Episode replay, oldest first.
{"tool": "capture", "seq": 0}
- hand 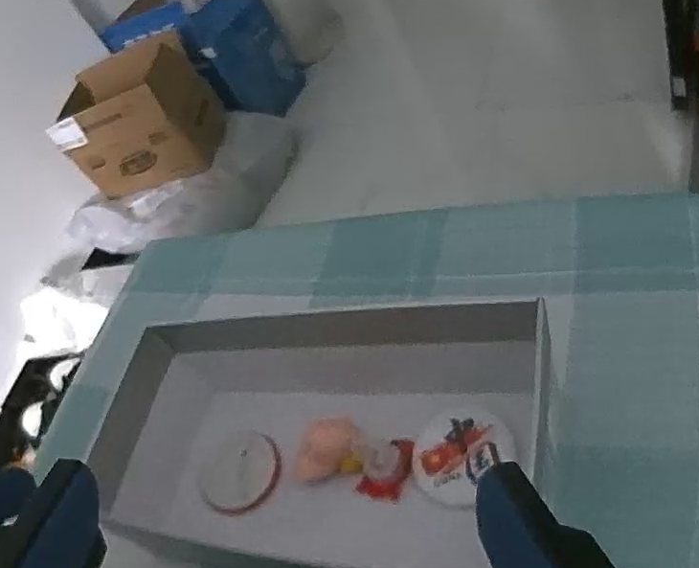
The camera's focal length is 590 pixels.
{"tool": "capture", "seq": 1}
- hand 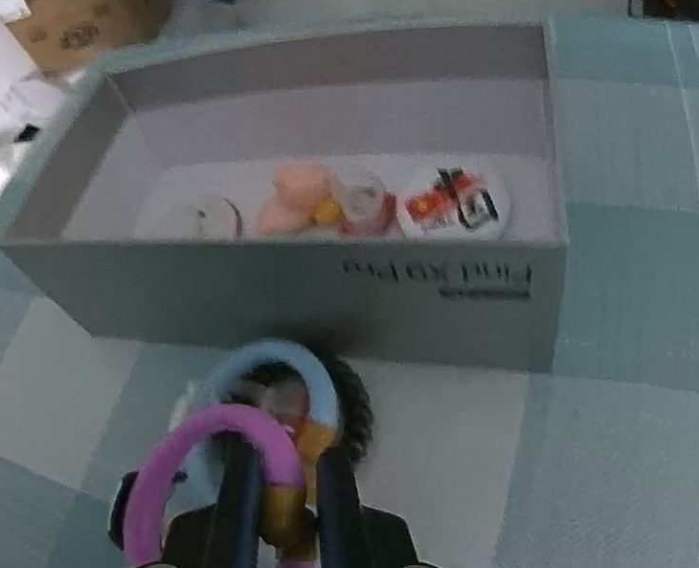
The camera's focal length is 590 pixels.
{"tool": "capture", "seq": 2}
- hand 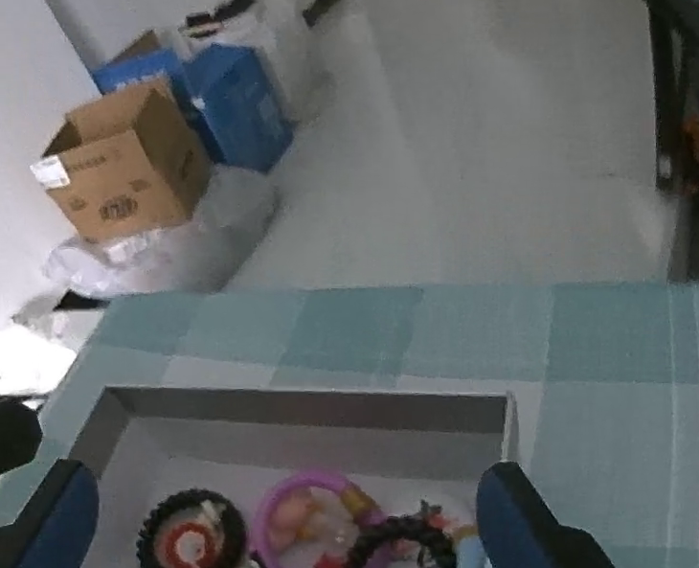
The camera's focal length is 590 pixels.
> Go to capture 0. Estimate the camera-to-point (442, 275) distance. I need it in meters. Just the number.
0.30
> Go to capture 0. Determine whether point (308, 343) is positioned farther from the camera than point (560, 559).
yes
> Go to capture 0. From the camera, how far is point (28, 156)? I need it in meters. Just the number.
1.02
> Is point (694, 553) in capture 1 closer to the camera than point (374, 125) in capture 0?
yes
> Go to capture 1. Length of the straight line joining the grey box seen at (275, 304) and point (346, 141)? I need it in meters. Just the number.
0.09
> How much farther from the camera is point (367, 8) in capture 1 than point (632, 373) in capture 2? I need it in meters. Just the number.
0.86
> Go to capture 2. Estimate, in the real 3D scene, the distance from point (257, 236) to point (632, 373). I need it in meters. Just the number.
0.98
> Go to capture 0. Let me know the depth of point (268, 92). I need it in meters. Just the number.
1.28
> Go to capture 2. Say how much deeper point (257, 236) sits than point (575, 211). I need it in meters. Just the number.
0.20
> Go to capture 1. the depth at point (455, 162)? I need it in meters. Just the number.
0.23
